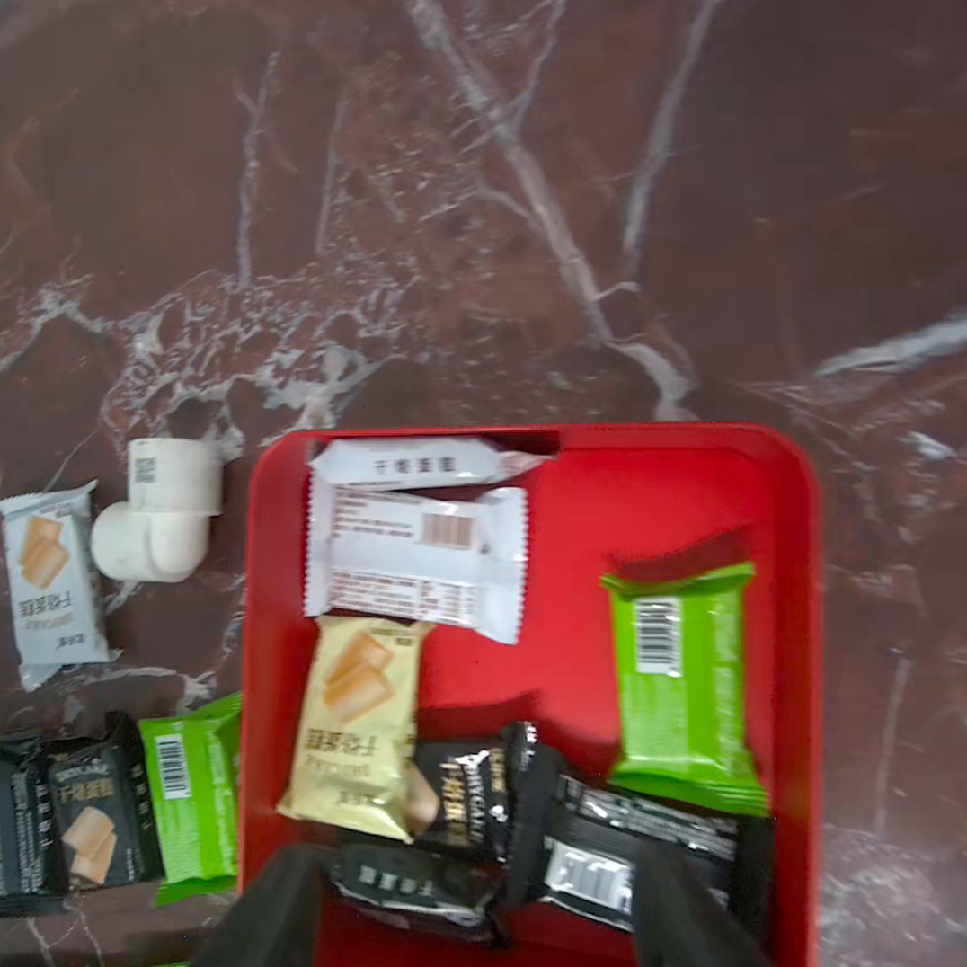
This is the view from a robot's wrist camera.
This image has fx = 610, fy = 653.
If your eyes travel down the frame, which of the green packet at (679, 619) or the black cookie packet at (404, 885) is the final one they meet?
Answer:
the black cookie packet
Between the claim that the white cookie packet at (45, 522) is further left than the black cookie packet at (404, 885) and the claim that the black cookie packet at (404, 885) is further left than the white cookie packet at (45, 522), which is correct, the first claim or the second claim?
Answer:
the first claim
If this photo were flipped vertically, which side of the green packet at (679, 619) would the white cookie packet at (45, 522) appear on, left or right?
Answer:
left
